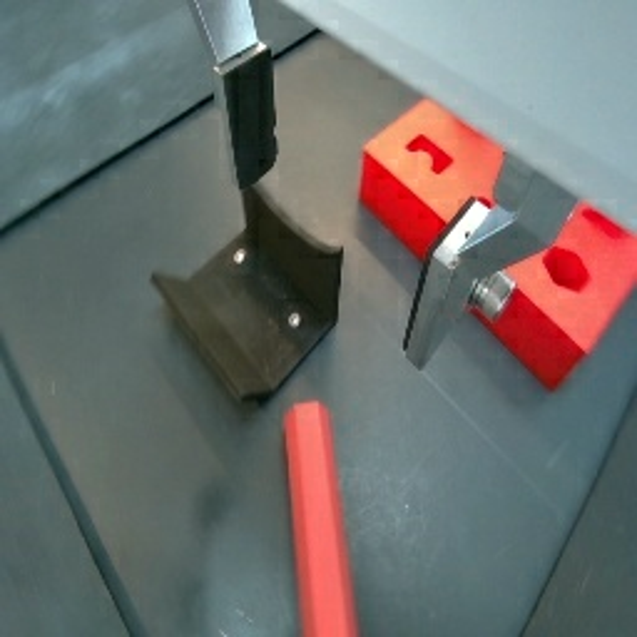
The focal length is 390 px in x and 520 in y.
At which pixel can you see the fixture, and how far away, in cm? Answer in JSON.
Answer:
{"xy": [260, 302], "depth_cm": 34.8}

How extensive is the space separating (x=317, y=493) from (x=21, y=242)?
1.162 feet

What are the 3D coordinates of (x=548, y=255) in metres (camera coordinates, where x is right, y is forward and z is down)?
(0.204, 0.331, -0.041)

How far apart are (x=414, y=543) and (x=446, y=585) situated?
0.091ft

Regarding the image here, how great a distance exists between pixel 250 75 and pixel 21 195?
35.8 centimetres

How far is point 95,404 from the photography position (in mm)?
313

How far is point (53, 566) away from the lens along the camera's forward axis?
0.784 feet

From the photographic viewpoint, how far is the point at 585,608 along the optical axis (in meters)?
0.231

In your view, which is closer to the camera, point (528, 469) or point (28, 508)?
point (28, 508)

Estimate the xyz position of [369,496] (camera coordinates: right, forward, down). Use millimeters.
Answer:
(43, 283, 98)

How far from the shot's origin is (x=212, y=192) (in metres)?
0.418

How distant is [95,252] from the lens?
38.1 cm

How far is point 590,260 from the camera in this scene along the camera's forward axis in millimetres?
316

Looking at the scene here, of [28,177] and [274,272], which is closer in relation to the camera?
[274,272]

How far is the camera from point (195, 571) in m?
0.261

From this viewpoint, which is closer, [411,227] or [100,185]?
[411,227]

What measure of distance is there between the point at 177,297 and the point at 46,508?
143mm

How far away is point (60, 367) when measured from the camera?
1.073 feet
